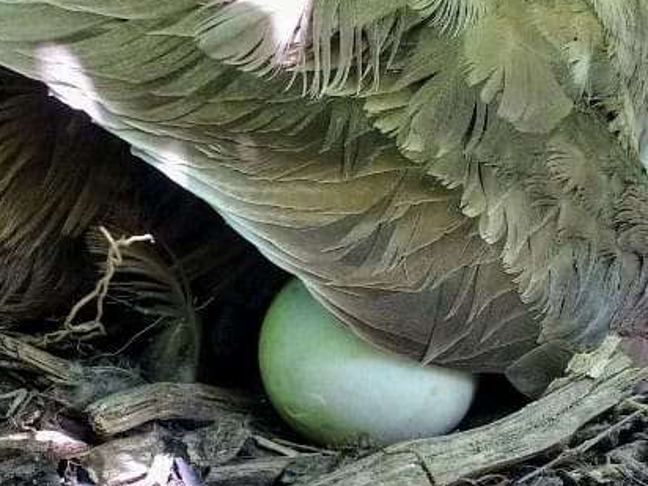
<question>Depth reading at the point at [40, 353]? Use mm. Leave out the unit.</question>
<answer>467</answer>
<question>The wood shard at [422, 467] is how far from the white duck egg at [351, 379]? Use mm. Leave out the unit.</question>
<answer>38</answer>
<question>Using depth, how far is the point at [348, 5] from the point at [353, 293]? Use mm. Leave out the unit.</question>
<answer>78</answer>
